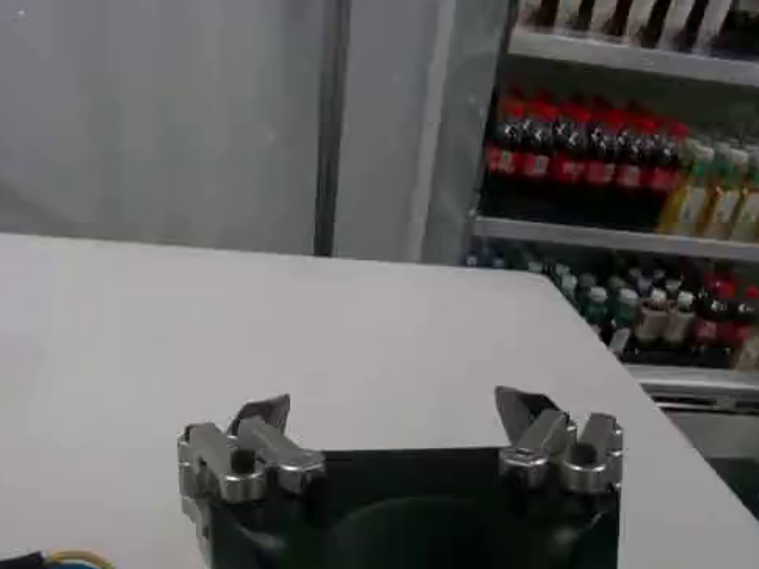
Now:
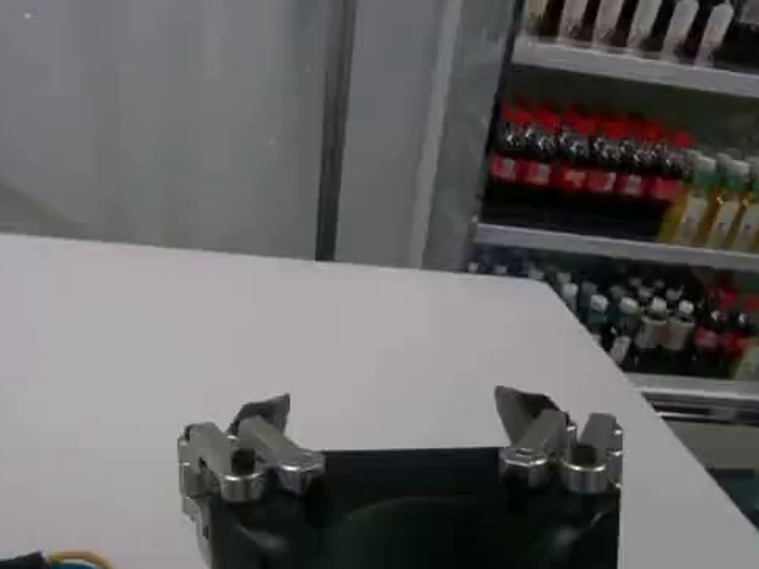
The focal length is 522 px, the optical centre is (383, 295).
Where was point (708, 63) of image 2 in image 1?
[706, 51]
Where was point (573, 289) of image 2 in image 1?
[572, 281]
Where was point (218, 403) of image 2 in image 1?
[217, 401]
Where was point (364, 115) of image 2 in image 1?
[361, 109]
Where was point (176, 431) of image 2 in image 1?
[175, 432]
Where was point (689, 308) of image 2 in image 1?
[688, 298]
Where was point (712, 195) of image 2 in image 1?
[712, 184]
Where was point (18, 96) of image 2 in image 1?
[12, 95]
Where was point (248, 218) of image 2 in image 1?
[246, 215]
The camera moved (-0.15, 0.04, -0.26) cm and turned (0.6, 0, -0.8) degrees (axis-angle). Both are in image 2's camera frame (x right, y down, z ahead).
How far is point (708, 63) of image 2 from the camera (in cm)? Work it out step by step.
In image 1: (706, 51)
Lens distortion: small
Without the rotation = (706, 51) rotated by (-0.6, 0, 0.8) degrees = (708, 62)
Disparity in y = 62 - 63 = -1 px, too small to triangulate
Depth by eye ≈ 101.2 cm
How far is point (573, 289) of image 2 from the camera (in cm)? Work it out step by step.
In image 1: (572, 281)
Lens distortion: small
Without the rotation = (572, 281) rotated by (-0.6, 0, 0.8) degrees = (572, 289)
Disparity in x = 572 - 573 = -1 px, too small to triangulate
Depth by eye ≈ 118.8 cm
